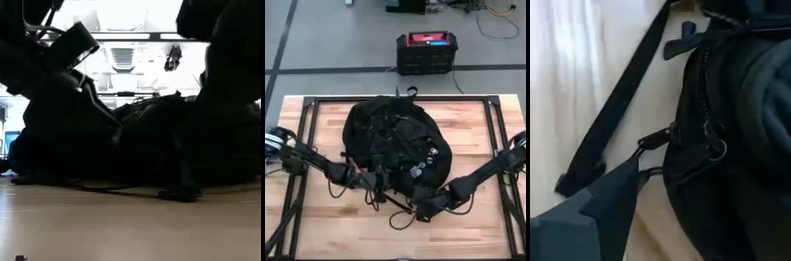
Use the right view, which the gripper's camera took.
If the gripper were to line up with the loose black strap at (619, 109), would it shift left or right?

left

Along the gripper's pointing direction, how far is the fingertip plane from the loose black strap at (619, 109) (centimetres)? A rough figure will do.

6 centimetres

